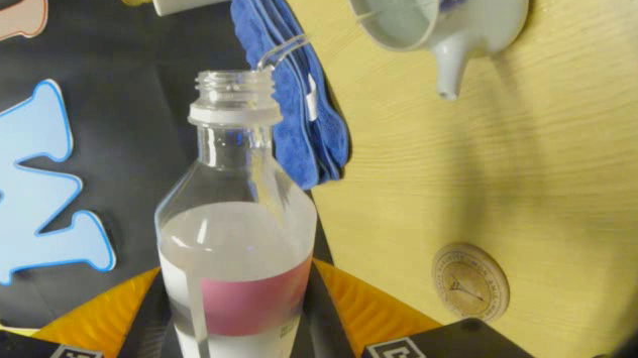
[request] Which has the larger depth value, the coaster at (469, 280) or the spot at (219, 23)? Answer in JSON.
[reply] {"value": "spot at (219, 23)"}
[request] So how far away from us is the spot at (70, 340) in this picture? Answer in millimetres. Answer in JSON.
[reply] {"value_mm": 65}
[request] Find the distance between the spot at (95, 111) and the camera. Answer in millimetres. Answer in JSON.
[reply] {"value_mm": 438}
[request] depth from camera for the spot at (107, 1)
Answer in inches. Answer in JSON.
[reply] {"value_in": 16.7}
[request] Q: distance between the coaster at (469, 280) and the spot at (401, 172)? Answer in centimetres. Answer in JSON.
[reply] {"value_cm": 15.3}
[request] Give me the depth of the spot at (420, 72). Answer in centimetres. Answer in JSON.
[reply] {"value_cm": 25.2}
